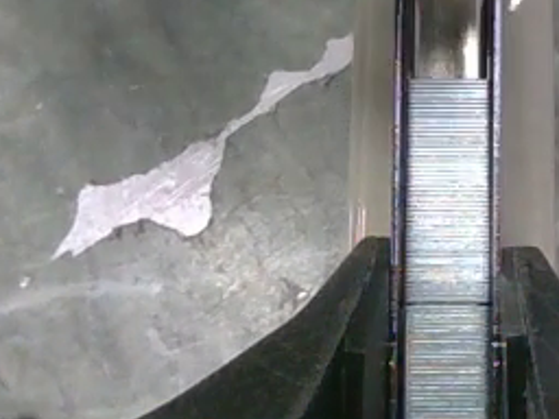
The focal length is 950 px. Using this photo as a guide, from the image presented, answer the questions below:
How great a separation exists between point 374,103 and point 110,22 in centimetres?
7.3

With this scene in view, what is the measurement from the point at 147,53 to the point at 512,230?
0.084 metres

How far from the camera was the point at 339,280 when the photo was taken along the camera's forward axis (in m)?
0.128

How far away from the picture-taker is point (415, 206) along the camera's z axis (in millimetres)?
130

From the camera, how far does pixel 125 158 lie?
0.192 m

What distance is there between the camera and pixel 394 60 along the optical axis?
0.135 metres

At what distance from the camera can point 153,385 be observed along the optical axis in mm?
187

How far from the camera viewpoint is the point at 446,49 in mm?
132

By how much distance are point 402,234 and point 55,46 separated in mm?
99

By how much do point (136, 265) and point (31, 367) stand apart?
2.9cm

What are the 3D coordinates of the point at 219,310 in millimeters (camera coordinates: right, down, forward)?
(-10, 18, 182)

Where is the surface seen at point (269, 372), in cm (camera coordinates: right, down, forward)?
(0.0, 1.6, 9.7)

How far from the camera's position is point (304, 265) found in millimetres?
176

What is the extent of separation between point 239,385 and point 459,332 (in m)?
0.042

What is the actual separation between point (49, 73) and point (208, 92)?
0.035m

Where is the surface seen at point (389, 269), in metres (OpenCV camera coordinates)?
(0.015, 0.008, 0.131)

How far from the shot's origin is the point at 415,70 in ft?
0.434

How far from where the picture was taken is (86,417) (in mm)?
192
